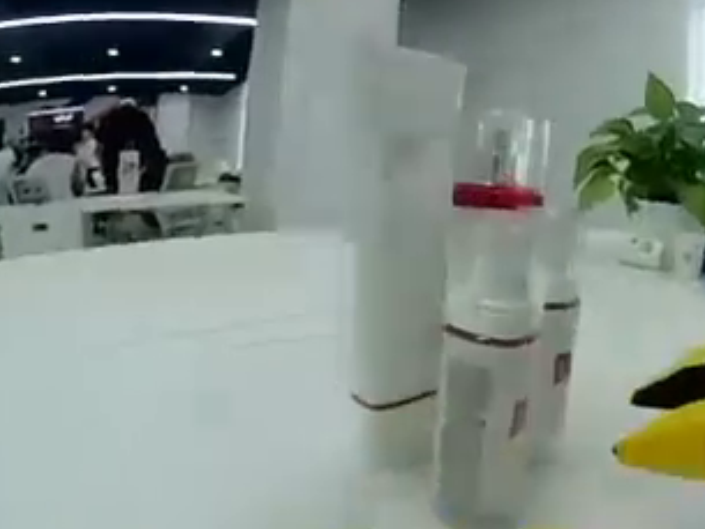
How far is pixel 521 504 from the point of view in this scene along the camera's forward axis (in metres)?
0.176

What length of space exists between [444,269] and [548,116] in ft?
8.563

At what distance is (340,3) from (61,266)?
7.837 feet

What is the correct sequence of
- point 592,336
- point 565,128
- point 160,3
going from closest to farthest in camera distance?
point 592,336 → point 565,128 → point 160,3

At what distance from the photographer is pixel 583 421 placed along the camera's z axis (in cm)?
24.6

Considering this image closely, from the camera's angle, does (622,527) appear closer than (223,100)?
Yes

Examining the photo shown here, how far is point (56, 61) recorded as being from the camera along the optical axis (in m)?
4.246

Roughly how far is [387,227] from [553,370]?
0.096 metres

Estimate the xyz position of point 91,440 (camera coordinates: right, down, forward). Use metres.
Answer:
(-0.142, 0.087, 0.221)

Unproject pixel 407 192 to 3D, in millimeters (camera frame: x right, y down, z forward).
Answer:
(22, -29, 194)

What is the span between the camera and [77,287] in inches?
21.06

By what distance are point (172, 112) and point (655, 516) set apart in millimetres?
5306

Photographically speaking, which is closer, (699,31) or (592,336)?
(592,336)

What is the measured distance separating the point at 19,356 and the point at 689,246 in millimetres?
924

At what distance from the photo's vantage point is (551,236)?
7.61 inches

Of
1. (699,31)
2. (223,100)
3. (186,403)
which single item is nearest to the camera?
(186,403)

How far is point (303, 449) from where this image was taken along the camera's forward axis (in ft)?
0.745

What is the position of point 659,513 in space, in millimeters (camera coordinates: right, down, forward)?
(129, 107, 159)

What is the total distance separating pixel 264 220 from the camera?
266.4 centimetres

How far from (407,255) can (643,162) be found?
0.792 metres

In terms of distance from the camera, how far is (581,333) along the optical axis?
403mm

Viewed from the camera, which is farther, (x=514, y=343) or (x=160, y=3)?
(x=160, y=3)

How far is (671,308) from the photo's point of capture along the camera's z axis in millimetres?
492
